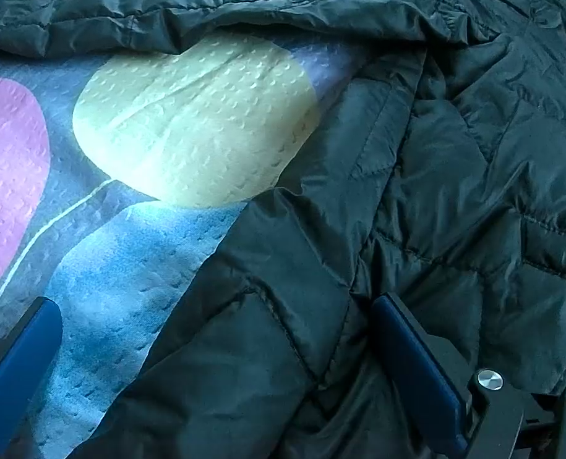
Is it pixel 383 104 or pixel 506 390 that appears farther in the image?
pixel 383 104

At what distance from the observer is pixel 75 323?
97 millimetres

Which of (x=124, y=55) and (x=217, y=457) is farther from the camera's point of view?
(x=124, y=55)

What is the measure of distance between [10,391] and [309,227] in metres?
0.089

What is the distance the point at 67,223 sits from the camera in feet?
0.366

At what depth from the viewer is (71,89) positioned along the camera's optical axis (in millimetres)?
141

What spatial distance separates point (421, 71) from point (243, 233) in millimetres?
115

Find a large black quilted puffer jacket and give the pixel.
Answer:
[521,214]

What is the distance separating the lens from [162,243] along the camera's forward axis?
11.5 cm

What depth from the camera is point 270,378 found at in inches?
3.37

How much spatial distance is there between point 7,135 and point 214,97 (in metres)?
0.091

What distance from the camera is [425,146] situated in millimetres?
128

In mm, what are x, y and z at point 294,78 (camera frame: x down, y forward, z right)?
(-68, 164, 7)

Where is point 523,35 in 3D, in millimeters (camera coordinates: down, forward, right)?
(-123, 195, 171)

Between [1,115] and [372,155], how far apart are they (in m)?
0.155

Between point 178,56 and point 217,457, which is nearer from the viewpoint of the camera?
point 217,457

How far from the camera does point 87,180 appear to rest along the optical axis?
0.121 m

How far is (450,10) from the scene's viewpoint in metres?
0.157
